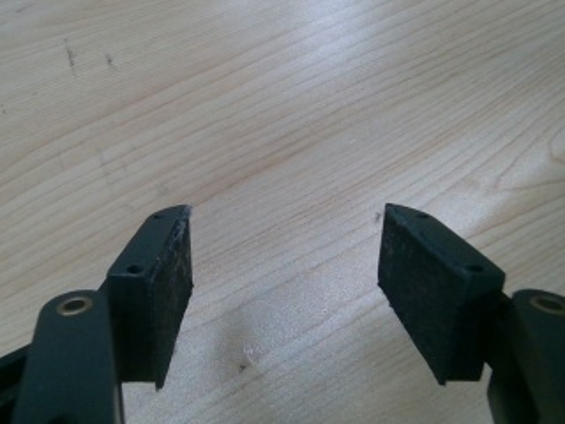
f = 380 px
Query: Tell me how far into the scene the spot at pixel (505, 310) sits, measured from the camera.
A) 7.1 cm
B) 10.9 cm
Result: A
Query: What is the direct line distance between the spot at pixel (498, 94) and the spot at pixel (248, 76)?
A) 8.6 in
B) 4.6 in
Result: B
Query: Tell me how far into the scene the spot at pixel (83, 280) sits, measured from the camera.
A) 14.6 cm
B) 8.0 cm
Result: A
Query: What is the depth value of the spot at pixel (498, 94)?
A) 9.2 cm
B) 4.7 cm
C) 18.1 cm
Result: C
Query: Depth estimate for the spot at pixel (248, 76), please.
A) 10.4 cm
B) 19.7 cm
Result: B
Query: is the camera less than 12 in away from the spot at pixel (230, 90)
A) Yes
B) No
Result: A
